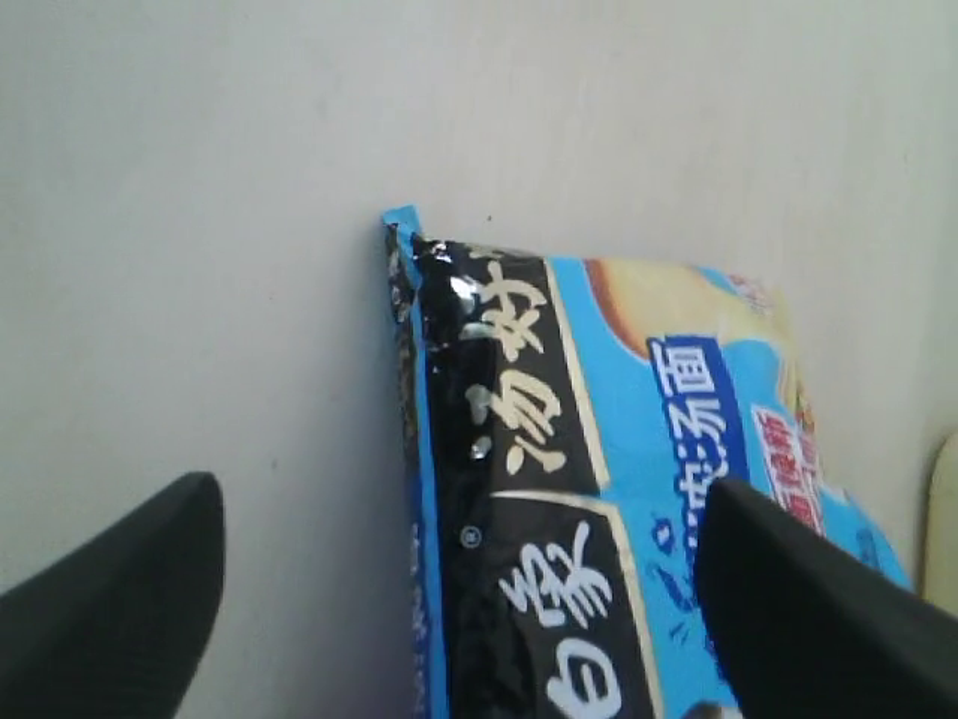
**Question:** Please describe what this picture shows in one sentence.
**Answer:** The picture shows a blue and black food packet with Chinese lettering lying on a plain pale surface, with two dark, blurred gripper fingers at the lower edges.

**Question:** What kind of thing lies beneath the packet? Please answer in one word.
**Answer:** Surface

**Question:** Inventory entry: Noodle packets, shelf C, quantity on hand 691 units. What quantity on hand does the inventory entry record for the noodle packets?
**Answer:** 691 units

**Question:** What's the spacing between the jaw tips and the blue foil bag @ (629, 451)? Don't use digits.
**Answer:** eight centimetres

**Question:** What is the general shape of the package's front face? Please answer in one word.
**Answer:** Rectangular

